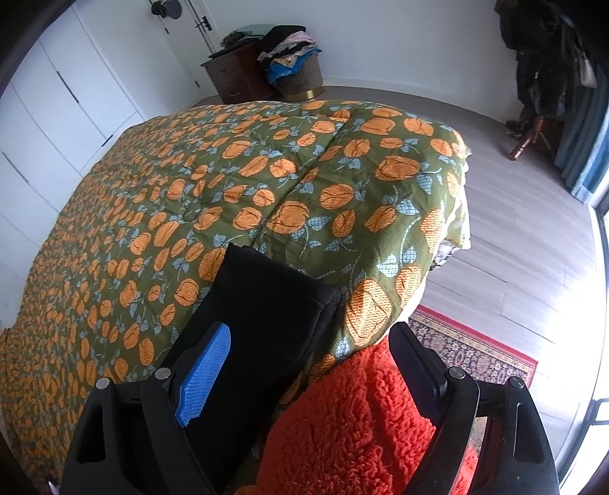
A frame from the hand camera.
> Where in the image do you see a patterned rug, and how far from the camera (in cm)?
(475, 350), 49.7cm
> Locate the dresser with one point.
(232, 76)
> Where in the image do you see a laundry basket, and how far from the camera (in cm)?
(300, 76), 123.3cm
